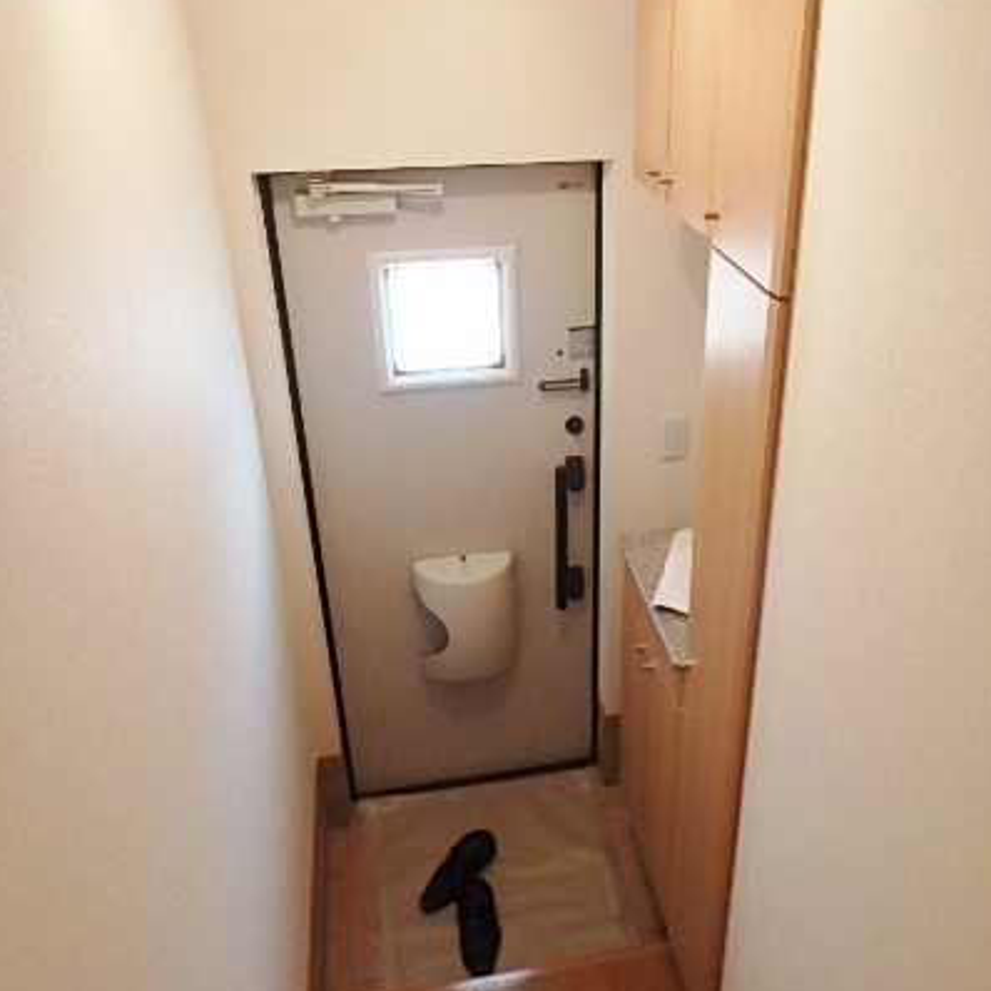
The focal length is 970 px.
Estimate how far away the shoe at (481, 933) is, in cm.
250.3
